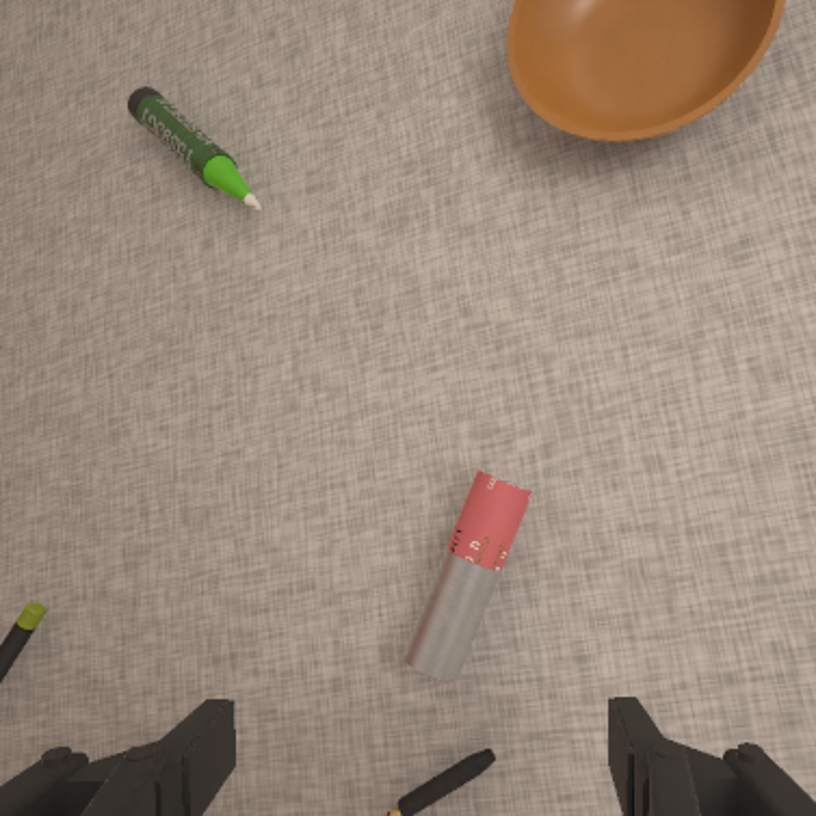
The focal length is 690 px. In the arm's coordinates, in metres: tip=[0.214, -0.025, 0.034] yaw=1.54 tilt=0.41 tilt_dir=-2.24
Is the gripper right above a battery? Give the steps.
Battery: at (466, 576)
Where the gripper would land: (539, 665)
Offset right in the picture ≈ -0.020 m
Offset up in the picture ≈ 0.030 m
Picture right, in the arm's axes = (cos(yaw), sin(yaw)) = (cos(1.54), sin(1.54)) = (0.031, 1.000)
Picture up, in the arm's axes = (-sin(yaw), cos(yaw)) = (-1.000, 0.031)
Move = offset right × picture right + offset up × picture up = -0.020 × (0.031, 1.000) + 0.030 × (-1.000, 0.031) = (-0.031, -0.019) m
Goal = tip + move = (0.214, -0.025) + (-0.031, -0.019) = (0.183, -0.044) m
Distance to move = √((-0.031)² + (-0.019)²) = 0.036 m
Lined up (within 0.02 m)? 0.036 ≥ 0.02, so no
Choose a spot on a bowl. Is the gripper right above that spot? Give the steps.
Bowl: at (635, 61)
Where the gripper would land: (539, 665)
Offset right in the picture ≈ 0.042 m
Offset up in the picture ≈ 0.222 m
Picture right, in the arm's axes = (cos(yaw), sin(yaw)) = (cos(1.54), sin(1.54)) = (0.031, 1.000)
Picture up, in the arm's axes = (-sin(yaw), cos(yaw)) = (-1.000, 0.031)
Move = offset right × picture right + offset up × picture up = 0.042 × (0.031, 1.000) + 0.222 × (-1.000, 0.031) = (-0.221, 0.049) m
Goal = tip + move = (0.214, -0.025) + (-0.221, 0.049) = (-0.007, 0.024) m
Distance to move = √((-0.221)² + 0.049²) = 0.226 m
Lined up (within 0.02 m)? 0.226 ≥ 0.02, so no
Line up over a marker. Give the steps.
Marker: at (189, 143)
Where the gripper would land: (539, 665)
Offset right in the picture ≈ -0.158 m
Offset up in the picture ≈ 0.222 m
Picture right, in the arm's axes = (cos(yaw), sin(yaw)) = (cos(1.54), sin(1.54)) = (0.031, 1.000)
Picture up, in the arm's axes = (-sin(yaw), cos(yaw)) = (-1.000, 0.031)
Move = offset right × picture right + offset up × picture up = -0.158 × (0.031, 1.000) + 0.222 × (-1.000, 0.031) = (-0.227, -0.151) m
Goal = tip + move = (0.214, -0.025) + (-0.227, -0.151) = (-0.013, -0.176) m
Distance to move = √((-0.227)² + (-0.151)²) = 0.273 m
Lined up to begin with (within 0.02 m)? 0.273 ≥ 0.02, so no
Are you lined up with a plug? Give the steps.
Plug: at (438, 786)
Where the gripper would land: (539, 665)
Offset right in the picture ≈ -0.035 m
Offset up in the picture ≈ -0.040 m
Picture right, in the arm's axes = (cos(yaw), sin(yaw)) = (cos(1.54), sin(1.54)) = (0.031, 1.000)
Picture up, in the arm's axes = (-sin(yaw), cos(yaw)) = (-1.000, 0.031)
Move = offset right × picture right + offset up × picture up = -0.035 × (0.031, 1.000) + (-0.040) × (-1.000, 0.031) = (0.039, -0.036) m
Goal = tip + move = (0.214, -0.025) + (0.039, -0.036) = (0.253, -0.061) m
Distance to move = √(0.039² + (-0.036)²) = 0.053 m
Lined up (within 0.02 m)? 0.053 ≥ 0.02, so no
